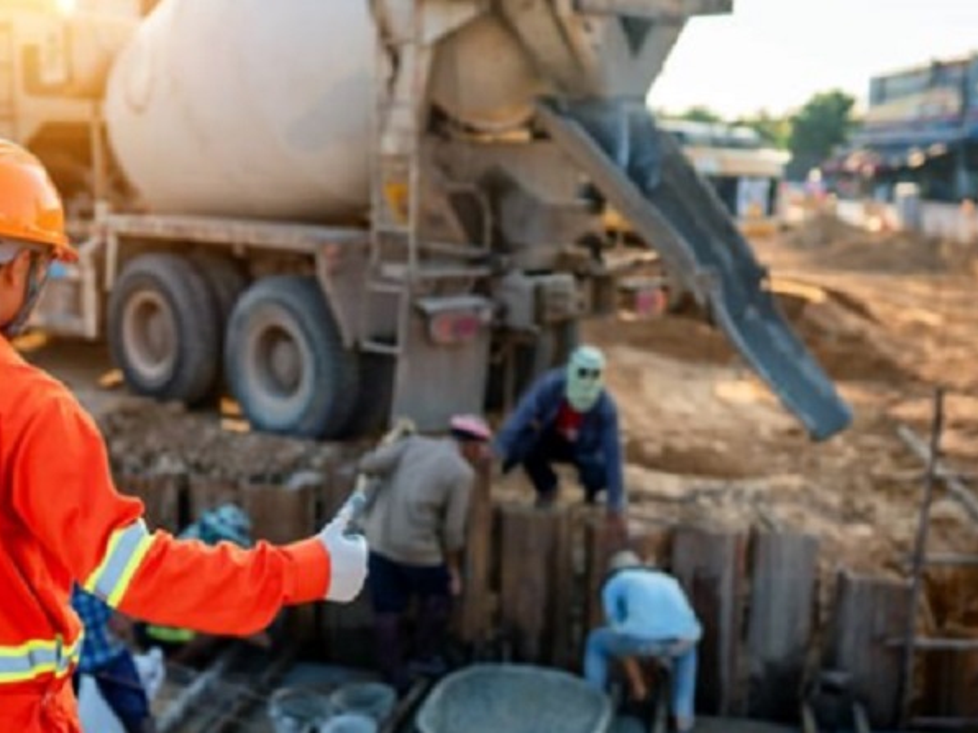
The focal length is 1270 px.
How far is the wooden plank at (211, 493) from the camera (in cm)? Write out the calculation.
Opposite edges: (188, 496), (241, 496)
Real span: about 23.2 cm
Span in pixels = 241 - 188 = 53 px
Depth = focal length * real span / span in pixels = 1270 * 23.2 / 53 = 555.9 cm
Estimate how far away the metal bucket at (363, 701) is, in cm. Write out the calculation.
Opposite edges: (332, 691), (393, 706)
Real span: about 23.9 cm
Span in pixels = sqrt((393 - 332)^2 + (706 - 691)^2) = 63 px
Depth = focal length * real span / span in pixels = 1270 * 23.9 / 63 = 481.8 cm
